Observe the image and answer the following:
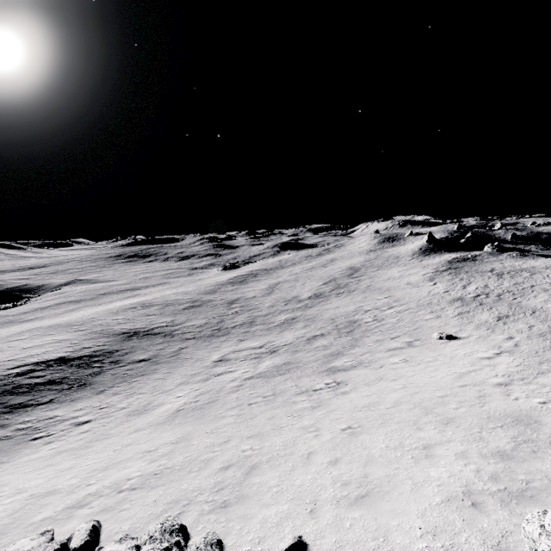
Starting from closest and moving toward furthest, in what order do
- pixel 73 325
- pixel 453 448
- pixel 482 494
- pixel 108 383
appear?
pixel 482 494 → pixel 453 448 → pixel 108 383 → pixel 73 325

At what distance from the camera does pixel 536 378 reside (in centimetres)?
1423

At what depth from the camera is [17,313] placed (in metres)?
67.9

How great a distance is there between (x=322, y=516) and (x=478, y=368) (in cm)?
1449

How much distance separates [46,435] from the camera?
1689 centimetres

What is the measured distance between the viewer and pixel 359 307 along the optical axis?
38625 millimetres

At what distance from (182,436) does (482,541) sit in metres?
12.6

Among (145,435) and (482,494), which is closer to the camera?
(482,494)

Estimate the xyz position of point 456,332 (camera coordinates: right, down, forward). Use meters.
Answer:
(15.96, 5.04, 24.27)

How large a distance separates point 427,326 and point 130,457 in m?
26.4

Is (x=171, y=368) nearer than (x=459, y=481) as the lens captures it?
No

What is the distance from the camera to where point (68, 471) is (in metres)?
12.7

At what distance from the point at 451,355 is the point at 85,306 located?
7806cm

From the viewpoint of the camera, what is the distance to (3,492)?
38.9 feet

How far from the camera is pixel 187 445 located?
13.0 metres

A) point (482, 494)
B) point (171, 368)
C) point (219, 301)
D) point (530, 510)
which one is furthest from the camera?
point (219, 301)

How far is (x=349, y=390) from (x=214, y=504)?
32.6 feet

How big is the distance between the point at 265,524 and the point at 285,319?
3102 centimetres

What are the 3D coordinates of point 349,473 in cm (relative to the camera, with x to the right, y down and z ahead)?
(243, 656, 910)

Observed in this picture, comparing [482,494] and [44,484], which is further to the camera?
[44,484]

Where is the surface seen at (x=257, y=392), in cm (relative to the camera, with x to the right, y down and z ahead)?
(-119, 788, 1861)

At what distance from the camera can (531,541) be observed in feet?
18.2

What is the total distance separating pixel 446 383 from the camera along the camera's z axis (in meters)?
15.3
